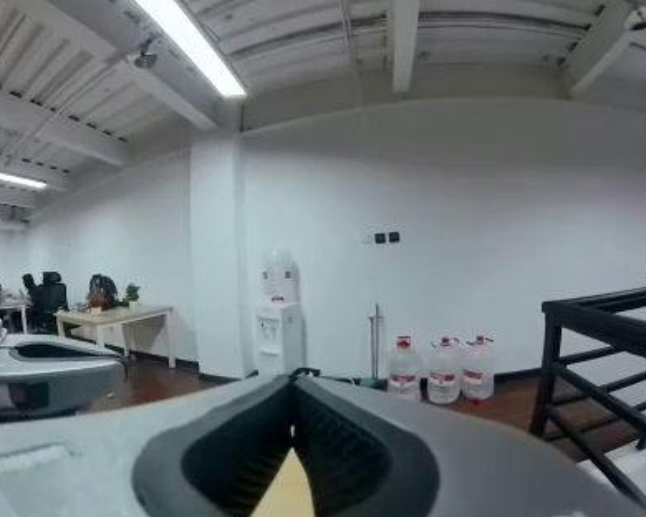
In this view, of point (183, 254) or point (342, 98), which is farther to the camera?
point (183, 254)

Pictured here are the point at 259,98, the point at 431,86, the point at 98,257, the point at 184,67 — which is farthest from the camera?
the point at 98,257

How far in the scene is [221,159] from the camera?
6.998 ft

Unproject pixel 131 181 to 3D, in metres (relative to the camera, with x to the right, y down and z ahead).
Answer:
(-2.398, -0.999, 2.561)

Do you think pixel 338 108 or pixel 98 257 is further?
pixel 98 257

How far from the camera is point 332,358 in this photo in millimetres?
2145

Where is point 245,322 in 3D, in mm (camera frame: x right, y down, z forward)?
(-696, 587, 2169)

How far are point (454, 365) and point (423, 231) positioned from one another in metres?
1.10

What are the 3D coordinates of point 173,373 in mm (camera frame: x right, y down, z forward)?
(-1604, 1266, 2280)

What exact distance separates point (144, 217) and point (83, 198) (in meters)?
1.61

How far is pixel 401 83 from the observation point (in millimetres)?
1841

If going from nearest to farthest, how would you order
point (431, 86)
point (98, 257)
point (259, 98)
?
point (431, 86) < point (259, 98) < point (98, 257)

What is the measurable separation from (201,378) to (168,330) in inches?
28.02

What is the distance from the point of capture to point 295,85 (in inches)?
84.29

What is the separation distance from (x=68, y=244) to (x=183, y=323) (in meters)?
2.75

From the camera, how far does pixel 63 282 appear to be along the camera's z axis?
2.88 m

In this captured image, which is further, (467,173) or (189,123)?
(189,123)

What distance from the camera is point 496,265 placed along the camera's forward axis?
1898 millimetres

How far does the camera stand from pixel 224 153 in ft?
6.99

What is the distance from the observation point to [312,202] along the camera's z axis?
2.18 metres

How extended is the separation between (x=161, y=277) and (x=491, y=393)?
11.172ft

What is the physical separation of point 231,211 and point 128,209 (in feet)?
5.56

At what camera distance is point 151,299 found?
2.50 meters
